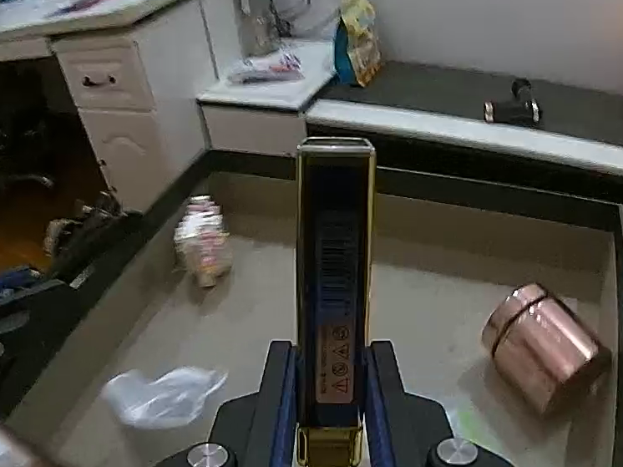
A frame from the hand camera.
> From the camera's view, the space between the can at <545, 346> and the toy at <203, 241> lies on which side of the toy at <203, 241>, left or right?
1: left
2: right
2: right
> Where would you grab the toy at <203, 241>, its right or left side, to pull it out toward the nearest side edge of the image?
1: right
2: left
2: left
